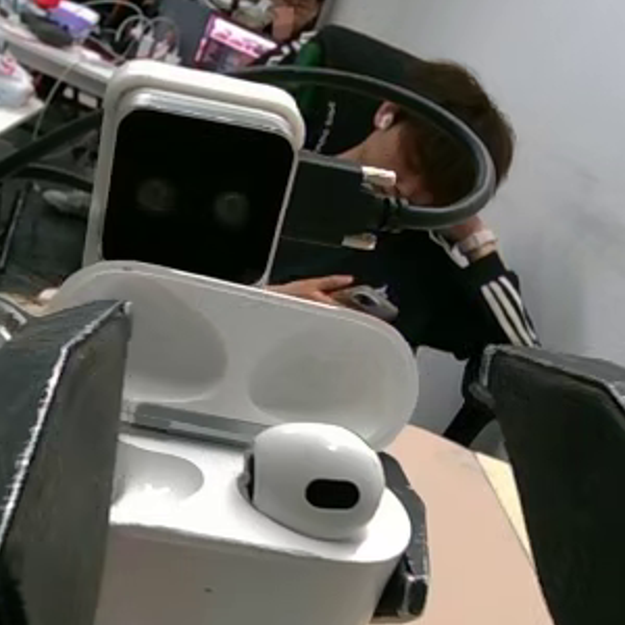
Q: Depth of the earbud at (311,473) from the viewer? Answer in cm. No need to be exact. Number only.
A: 12
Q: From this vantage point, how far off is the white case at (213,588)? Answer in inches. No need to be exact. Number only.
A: 5
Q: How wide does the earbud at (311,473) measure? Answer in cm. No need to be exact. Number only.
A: 2
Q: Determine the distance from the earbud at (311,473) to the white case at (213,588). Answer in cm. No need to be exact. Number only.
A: 2
